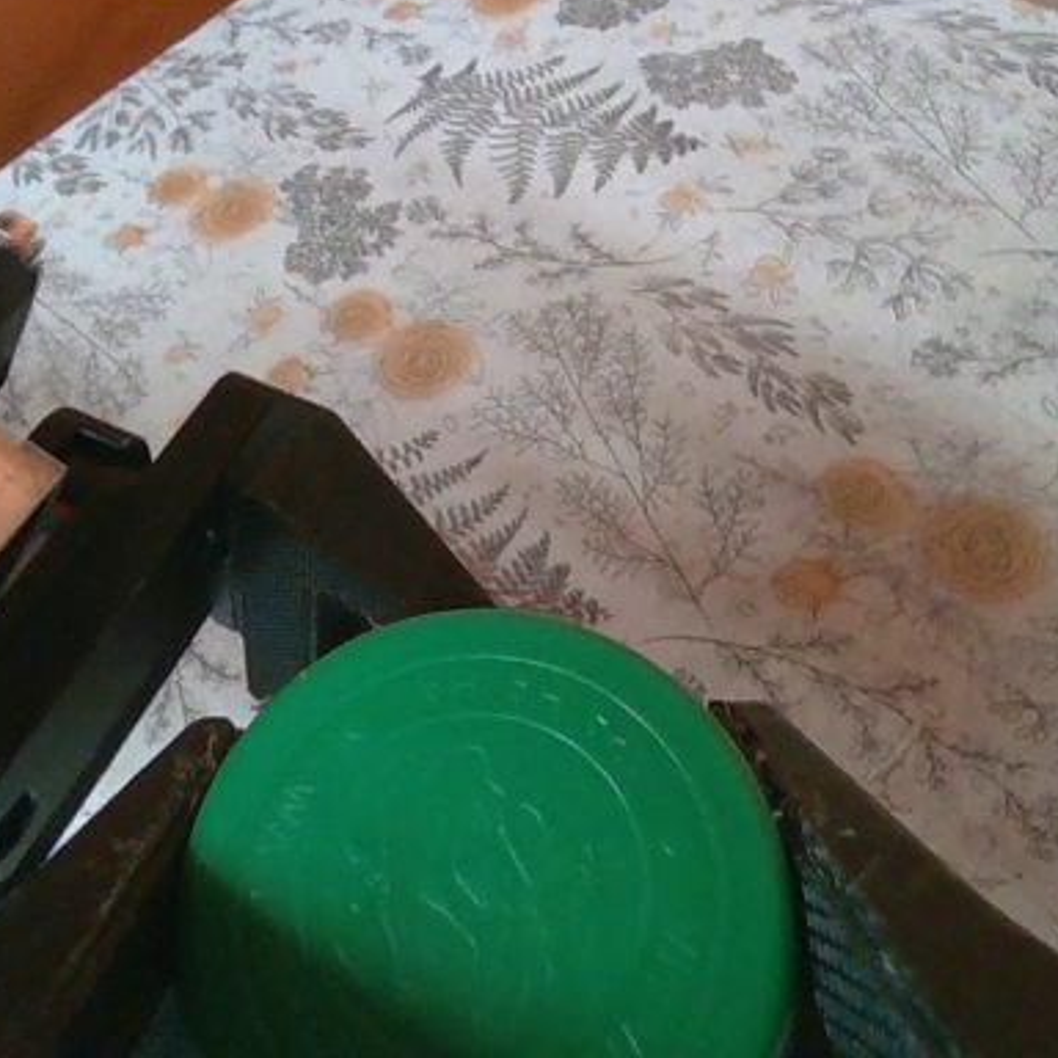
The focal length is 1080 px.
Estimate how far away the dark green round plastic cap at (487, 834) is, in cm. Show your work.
Actual span ≈ 4.0 cm
Edges: (196, 834), (775, 834)
Span in the image = 775 - 196 = 579 px
Distance = focal length × actual span / span in the image = 1080 × 4.0 / 579 = 7.5 cm
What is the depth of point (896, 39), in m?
0.49
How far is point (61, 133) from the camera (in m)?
0.59
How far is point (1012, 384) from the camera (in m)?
0.37
